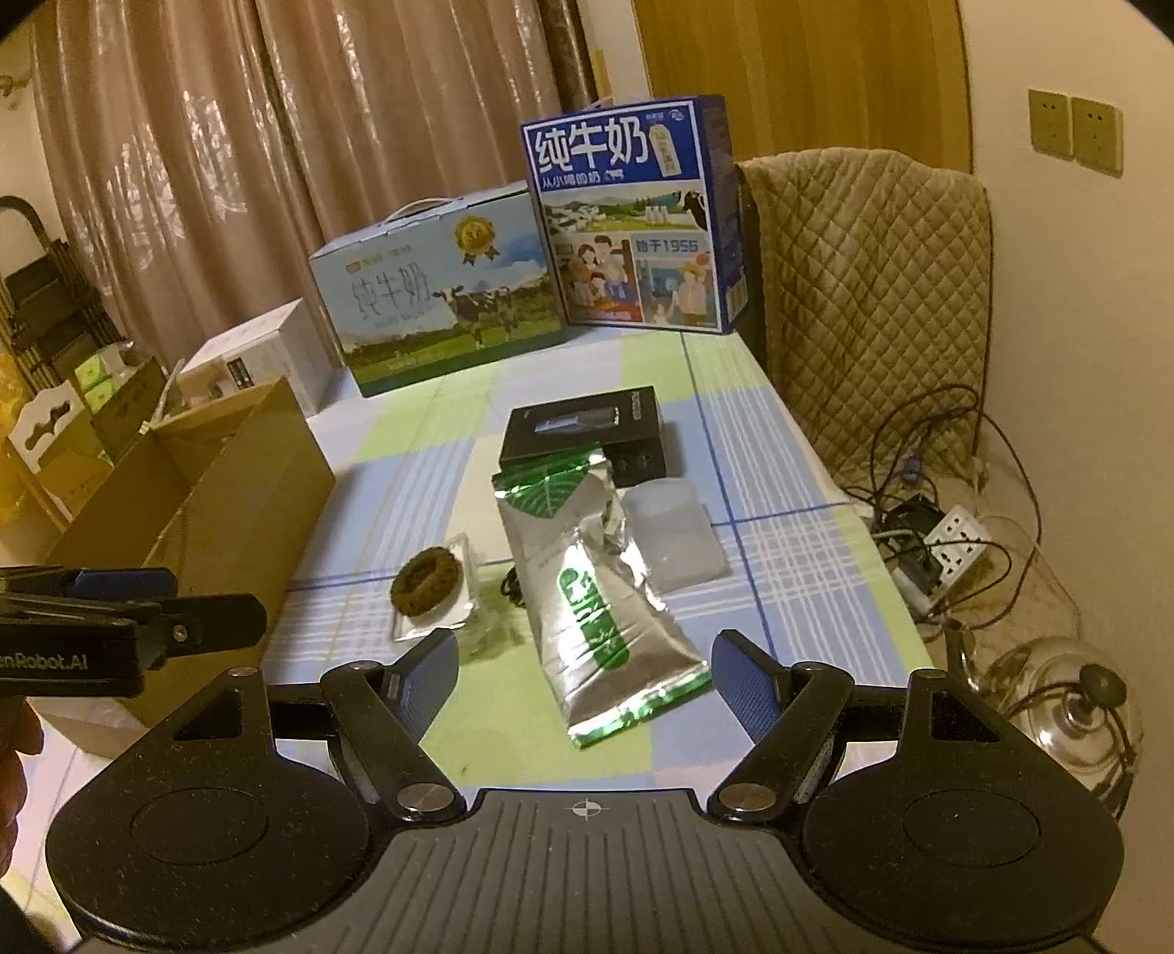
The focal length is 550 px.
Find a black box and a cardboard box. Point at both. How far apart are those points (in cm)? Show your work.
Black box: at (621, 422), depth ≈ 42.4 cm
Cardboard box: at (633, 187), depth ≈ 52.5 cm
Difference in the image plane ≈ 28.4 cm
Depth difference = 52.5 - 42.4 = 10.1 cm
Total distance = sqrt(difference in the image plane^2 + depth difference^2) = sqrt(28.4^2 + 10.1^2) = 30.1 cm
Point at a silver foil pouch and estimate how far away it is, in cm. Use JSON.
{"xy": [613, 654], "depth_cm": 29.0}
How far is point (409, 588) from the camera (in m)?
0.337
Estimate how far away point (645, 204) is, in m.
0.534
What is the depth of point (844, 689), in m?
0.084
